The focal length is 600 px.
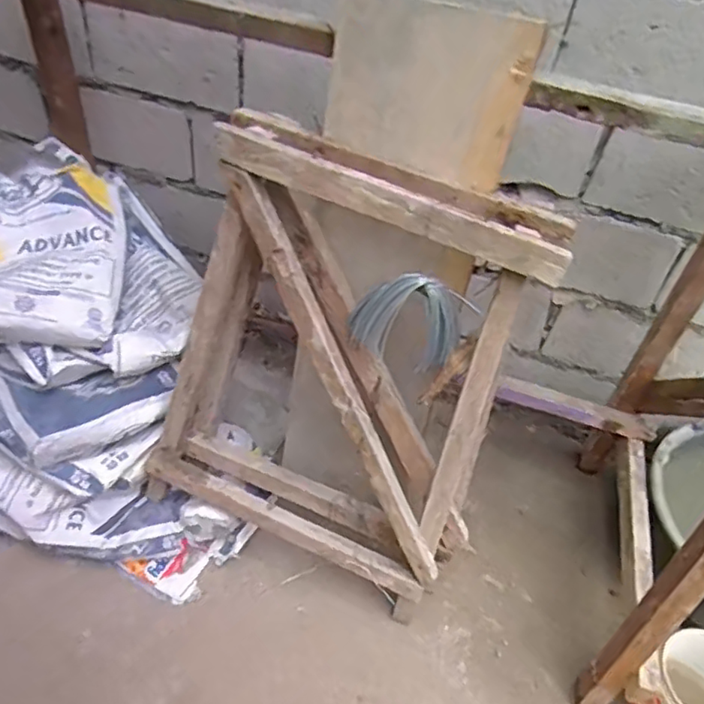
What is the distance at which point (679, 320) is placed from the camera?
134.7 cm

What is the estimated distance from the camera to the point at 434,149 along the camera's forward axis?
100.5 centimetres

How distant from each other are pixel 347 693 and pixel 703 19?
1.504 meters

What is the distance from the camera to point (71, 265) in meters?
1.342

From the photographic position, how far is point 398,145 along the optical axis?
1039 mm

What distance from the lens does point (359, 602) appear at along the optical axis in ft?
4.480

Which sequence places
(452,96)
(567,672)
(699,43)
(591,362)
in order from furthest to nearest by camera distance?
(591,362)
(567,672)
(699,43)
(452,96)

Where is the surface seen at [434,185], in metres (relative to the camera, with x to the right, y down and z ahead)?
(0.137, -0.278, 0.999)

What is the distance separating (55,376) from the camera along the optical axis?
4.288ft

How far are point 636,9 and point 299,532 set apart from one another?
1.224m

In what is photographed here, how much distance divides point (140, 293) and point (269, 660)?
0.867 metres

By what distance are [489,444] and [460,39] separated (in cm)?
122.3

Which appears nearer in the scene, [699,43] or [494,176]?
[494,176]

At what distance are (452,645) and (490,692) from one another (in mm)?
118

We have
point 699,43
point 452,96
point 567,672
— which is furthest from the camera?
point 567,672

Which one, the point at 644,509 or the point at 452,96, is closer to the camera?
the point at 452,96

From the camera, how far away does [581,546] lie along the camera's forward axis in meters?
1.686

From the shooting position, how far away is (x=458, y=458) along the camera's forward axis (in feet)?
3.674

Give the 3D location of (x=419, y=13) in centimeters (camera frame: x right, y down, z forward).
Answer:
(10.2, -51.4, 91.3)

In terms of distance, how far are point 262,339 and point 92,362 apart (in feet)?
1.723

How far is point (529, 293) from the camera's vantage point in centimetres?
159.1

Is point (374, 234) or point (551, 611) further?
point (551, 611)

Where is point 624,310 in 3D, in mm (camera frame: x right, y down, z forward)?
(714, -109, 1576)
